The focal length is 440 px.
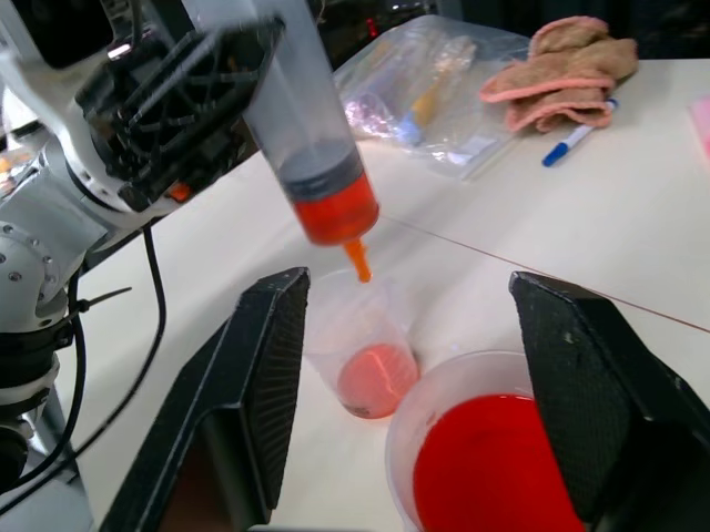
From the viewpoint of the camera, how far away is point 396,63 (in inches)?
27.05

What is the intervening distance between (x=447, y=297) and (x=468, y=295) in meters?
0.02

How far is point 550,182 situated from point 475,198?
0.249ft

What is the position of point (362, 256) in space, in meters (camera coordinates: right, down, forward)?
(0.006, -0.005, 0.216)

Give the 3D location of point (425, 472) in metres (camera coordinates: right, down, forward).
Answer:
(0.036, 0.096, 0.203)

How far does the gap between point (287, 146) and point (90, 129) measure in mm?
84

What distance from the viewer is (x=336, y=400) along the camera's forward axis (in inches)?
13.47

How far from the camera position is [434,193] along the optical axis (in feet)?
1.64

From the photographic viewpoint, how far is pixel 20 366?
241 mm

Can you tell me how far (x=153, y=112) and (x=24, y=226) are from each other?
0.12 m

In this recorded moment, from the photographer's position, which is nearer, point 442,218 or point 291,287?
point 291,287

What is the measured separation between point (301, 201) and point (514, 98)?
43.6cm

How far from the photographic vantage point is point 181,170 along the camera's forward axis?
168 millimetres

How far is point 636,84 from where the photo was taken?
521mm

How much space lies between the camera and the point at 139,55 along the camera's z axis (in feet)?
0.54

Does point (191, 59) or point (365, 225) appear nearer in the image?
point (191, 59)

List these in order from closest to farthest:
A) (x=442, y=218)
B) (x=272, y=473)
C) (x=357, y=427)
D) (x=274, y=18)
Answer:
(x=272, y=473)
(x=274, y=18)
(x=357, y=427)
(x=442, y=218)

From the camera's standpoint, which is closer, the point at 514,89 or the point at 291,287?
the point at 291,287

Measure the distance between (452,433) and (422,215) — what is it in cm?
29.5

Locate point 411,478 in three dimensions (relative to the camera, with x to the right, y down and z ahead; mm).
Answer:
(29, 98, 202)

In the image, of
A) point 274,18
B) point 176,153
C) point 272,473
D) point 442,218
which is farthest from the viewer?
point 442,218

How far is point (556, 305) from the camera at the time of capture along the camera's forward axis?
0.251 ft

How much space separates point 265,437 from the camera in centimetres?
6.5
